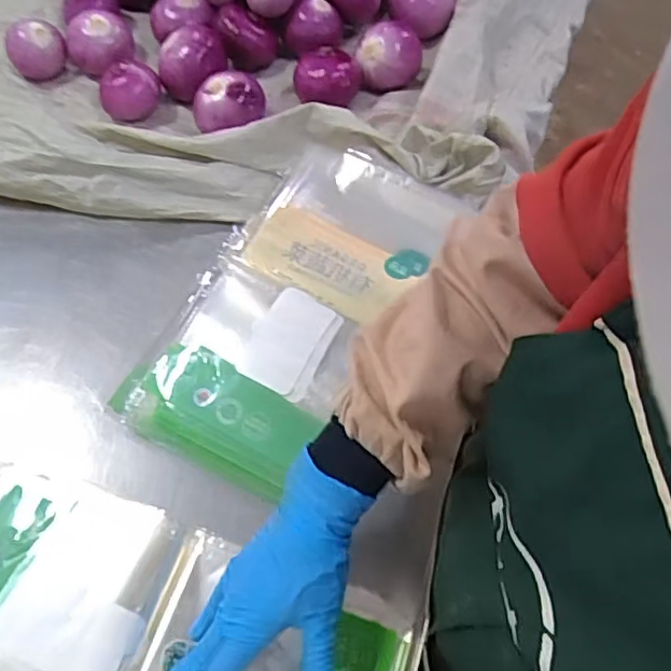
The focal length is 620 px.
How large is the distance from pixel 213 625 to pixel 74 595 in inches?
4.67

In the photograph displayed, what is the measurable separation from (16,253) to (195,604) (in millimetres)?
413

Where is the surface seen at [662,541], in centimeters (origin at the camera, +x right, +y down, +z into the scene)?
(13.3, 8.3, 26.4)

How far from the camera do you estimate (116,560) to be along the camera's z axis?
0.50 m

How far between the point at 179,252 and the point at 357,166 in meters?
0.22

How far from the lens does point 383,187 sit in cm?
67.9

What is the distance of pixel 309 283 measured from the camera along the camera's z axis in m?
0.64

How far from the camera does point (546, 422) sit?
323mm

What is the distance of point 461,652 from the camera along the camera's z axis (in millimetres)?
431

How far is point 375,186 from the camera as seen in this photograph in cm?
68.3

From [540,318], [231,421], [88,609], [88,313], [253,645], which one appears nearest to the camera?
[540,318]

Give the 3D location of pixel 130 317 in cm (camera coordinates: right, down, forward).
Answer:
(-21.1, -1.9, 62.5)

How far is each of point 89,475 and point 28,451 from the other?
0.203ft

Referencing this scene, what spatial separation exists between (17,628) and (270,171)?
1.639 ft

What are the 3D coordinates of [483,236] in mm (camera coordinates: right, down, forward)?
(89, -61, 380)

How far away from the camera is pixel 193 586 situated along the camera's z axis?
0.50 meters

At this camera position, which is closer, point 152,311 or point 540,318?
point 540,318

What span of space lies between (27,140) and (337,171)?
340 millimetres

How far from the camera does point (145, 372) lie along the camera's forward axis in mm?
582

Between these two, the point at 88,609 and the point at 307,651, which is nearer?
the point at 307,651

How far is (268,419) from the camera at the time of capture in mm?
565

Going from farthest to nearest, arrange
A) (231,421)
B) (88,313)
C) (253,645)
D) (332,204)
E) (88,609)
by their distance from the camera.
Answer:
(332,204) → (88,313) → (231,421) → (88,609) → (253,645)

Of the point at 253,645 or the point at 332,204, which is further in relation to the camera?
the point at 332,204
